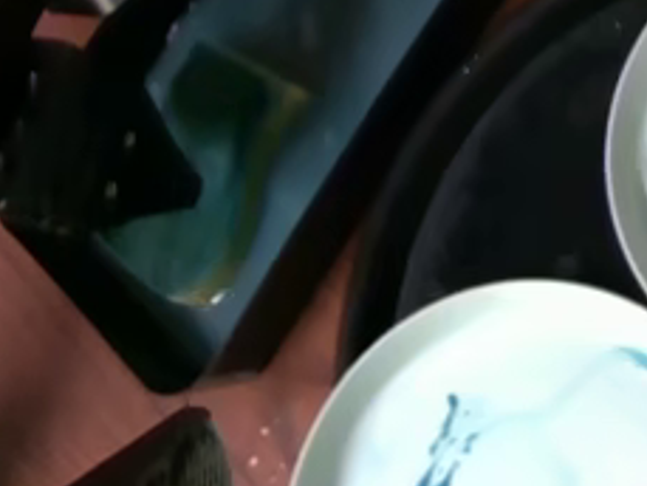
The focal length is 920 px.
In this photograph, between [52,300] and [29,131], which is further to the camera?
[52,300]

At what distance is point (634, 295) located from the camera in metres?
0.347

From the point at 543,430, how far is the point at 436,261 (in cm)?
8.8

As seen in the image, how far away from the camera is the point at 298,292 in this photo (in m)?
0.435

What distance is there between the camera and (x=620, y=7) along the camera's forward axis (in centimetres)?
37.1

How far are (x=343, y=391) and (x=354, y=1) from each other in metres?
0.198

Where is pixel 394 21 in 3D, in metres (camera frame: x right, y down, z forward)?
(0.034, -0.108, 0.446)

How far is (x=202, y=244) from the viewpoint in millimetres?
478

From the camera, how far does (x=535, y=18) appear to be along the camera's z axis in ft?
1.258

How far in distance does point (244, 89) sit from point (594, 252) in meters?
0.211

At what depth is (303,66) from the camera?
474mm

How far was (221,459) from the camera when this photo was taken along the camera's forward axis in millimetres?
106

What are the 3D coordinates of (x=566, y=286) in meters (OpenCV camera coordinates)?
(0.091, 0.017, 0.342)

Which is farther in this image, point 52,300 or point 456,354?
point 52,300

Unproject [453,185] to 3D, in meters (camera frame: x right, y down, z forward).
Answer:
(0.058, -0.025, 0.406)

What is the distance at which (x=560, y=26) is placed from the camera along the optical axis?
15.10 inches

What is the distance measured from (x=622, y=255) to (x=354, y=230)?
0.132 meters

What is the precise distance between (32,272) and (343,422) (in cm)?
25.2

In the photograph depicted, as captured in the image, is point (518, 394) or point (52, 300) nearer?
point (518, 394)

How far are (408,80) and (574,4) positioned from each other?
0.080 metres

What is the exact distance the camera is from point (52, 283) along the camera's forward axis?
55.6 centimetres
